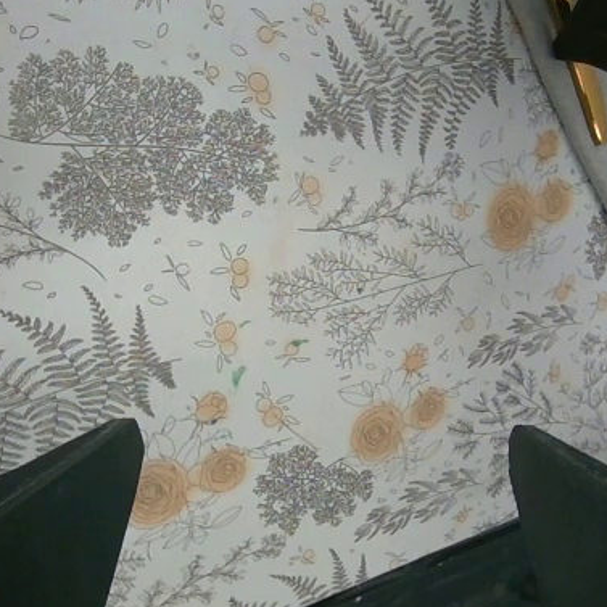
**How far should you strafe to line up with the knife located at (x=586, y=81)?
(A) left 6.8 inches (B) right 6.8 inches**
B

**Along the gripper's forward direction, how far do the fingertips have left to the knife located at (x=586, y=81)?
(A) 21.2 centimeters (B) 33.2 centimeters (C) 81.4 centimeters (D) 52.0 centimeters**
B

